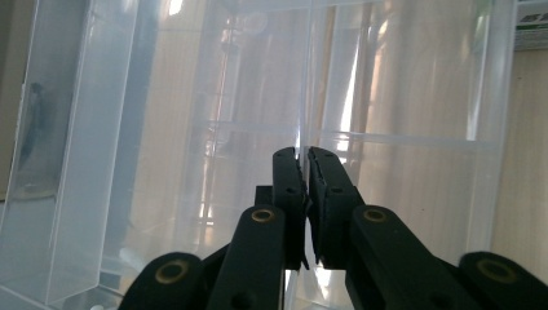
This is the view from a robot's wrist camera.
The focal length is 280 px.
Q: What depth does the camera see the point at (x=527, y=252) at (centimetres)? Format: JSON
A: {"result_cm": 22.3}
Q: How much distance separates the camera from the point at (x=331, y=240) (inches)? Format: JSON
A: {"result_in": 3.3}
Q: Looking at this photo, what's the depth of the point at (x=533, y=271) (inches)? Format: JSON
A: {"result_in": 8.7}
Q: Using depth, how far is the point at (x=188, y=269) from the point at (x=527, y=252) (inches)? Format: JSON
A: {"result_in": 11.1}
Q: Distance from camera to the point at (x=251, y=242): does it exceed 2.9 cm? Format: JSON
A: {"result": true}
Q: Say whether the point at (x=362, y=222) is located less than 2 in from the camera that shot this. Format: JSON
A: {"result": false}
